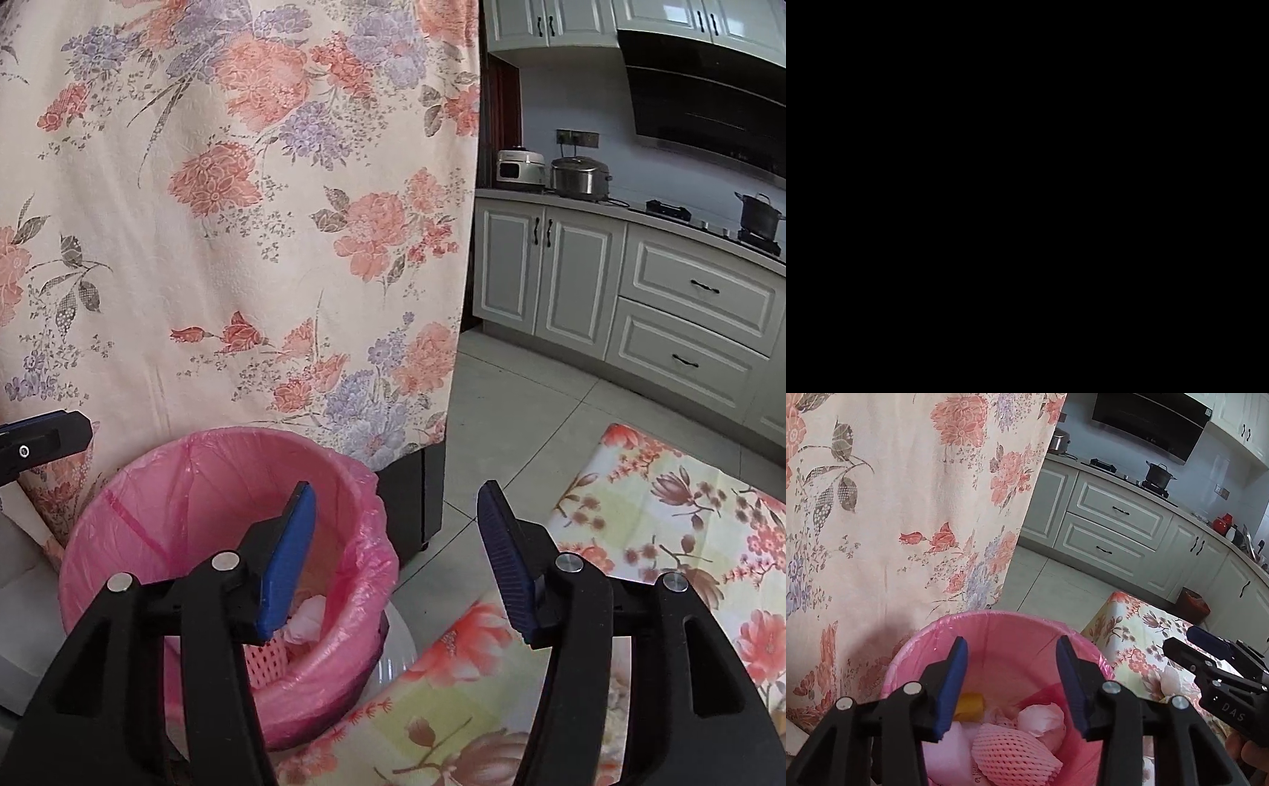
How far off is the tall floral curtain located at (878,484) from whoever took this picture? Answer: about 6.5in
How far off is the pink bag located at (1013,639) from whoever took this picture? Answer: about 12.2in
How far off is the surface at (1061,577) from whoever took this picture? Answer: about 68.5in
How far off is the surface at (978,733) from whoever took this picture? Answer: about 10.4in
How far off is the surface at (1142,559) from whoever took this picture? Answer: about 64.9in
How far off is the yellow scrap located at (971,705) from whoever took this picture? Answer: about 12.0in
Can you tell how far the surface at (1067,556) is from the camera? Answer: about 72.5in
